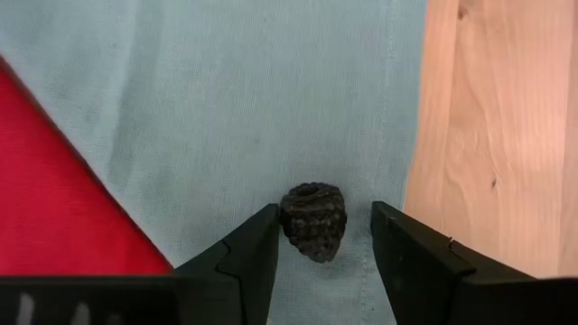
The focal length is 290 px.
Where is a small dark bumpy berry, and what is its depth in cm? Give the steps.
Location: (313, 217)
Edge pixels: (313, 183), (313, 259)
Size in pixels = 259 - 183 = 76 px
True size ≈ 2.5 cm
Depth = focal length · true size / size in pixels = 290 · 2.5 / 76 = 9.5 cm
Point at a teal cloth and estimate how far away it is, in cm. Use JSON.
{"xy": [219, 100], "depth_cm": 10.6}
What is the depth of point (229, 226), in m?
0.103
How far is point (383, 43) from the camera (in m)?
0.111
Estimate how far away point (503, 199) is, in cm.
11.2
